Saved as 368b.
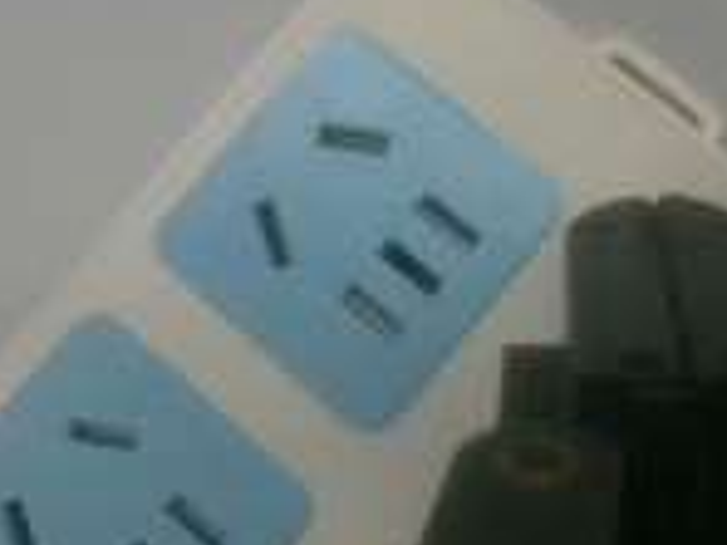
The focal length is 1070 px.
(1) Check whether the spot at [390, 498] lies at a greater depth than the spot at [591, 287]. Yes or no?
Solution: Yes
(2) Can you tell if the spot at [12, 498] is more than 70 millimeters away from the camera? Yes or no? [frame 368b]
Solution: Yes
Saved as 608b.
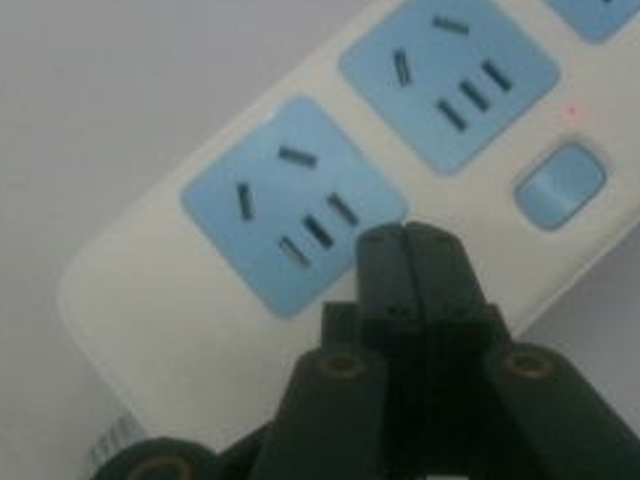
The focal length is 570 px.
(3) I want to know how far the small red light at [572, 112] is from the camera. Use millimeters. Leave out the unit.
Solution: 112
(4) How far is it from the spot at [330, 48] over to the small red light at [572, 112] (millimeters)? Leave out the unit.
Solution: 51
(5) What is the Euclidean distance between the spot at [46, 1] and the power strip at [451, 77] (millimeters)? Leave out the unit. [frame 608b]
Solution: 116
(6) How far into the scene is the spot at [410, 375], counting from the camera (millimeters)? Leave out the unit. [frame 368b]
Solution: 118
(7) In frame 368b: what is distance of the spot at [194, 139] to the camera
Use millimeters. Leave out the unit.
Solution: 126
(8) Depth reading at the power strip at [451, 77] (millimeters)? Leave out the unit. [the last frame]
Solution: 115
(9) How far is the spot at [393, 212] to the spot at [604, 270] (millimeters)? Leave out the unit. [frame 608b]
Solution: 61
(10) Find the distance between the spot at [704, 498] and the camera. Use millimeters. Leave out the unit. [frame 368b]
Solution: 77
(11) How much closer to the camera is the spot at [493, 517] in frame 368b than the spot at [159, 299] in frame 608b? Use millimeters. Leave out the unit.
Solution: 47
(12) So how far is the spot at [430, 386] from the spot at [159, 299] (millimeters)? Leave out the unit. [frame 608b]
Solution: 59
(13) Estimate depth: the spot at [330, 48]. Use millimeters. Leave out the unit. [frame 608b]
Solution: 120
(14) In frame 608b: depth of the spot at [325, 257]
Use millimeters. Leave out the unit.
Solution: 112
